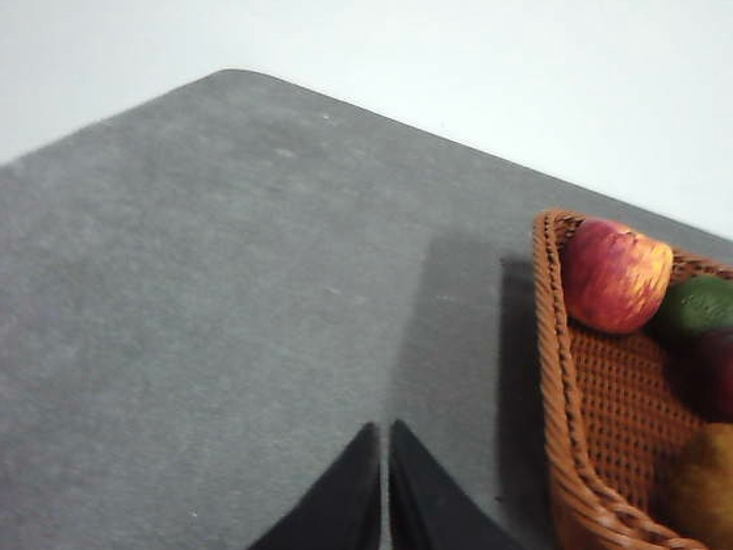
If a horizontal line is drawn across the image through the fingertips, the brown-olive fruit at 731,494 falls below it.
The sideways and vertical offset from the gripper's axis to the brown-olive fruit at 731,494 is 14.3 cm right and 9.5 cm down.
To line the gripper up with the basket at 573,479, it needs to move 6.5 cm right.
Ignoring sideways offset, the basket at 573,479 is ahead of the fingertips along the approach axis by 7.1 cm.
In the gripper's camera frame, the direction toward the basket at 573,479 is down.
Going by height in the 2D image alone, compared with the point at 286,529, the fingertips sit higher.
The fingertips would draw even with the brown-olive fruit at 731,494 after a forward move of 10.1 cm.
